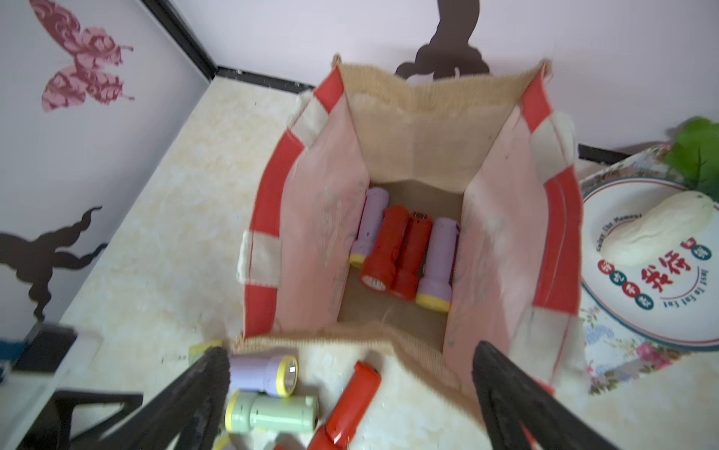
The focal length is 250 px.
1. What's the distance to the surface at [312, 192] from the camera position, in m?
Close to 0.292 meters.
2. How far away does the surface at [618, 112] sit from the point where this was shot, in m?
The camera is 0.369 meters from the surface at [618, 112].
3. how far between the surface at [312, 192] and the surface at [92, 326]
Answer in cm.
They're about 51.8 centimeters apart.
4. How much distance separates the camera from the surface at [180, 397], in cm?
The depth is 7.2 centimeters.
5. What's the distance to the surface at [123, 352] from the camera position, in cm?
Approximately 44.0 centimeters.
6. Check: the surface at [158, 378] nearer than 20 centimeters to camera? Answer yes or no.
No.
